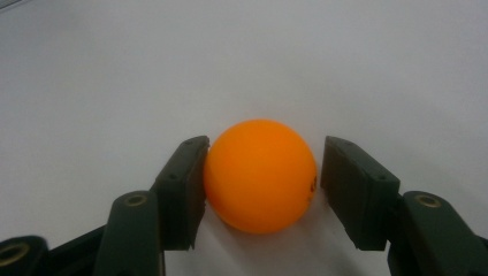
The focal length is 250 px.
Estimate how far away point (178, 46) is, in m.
0.158
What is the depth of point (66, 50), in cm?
16.0
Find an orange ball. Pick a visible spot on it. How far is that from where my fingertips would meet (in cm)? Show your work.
Where the fingertips would meet: pixel (263, 152), depth ≈ 11.2 cm
Orange ball: pixel (259, 170), depth ≈ 8.0 cm
Ahead = object depth - fingertip depth = 8.0 - 11.2 = -3.2 cm
Right of the fingertips ≈ -0.4 cm
Down from the fingertips ≈ 0.4 cm
Total distance = sqrt(ahead^2 + right^2 + down^2) = sqrt((-3.2)^2 + (-0.4)^2 + 0.4^2) = 3.2 cm
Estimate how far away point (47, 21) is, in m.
0.175
